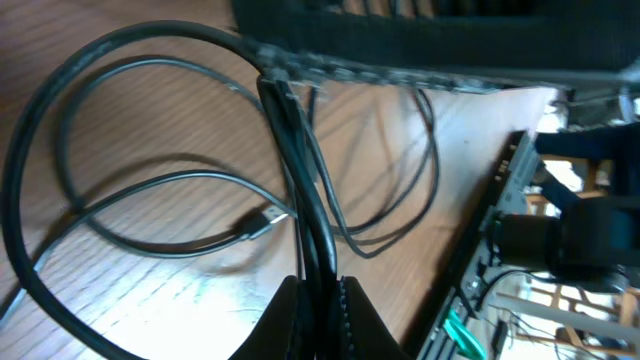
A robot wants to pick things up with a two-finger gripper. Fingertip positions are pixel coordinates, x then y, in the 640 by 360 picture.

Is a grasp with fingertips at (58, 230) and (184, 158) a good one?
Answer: No

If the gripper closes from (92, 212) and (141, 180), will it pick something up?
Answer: No

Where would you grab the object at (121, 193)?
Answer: [[103, 172], [131, 217]]

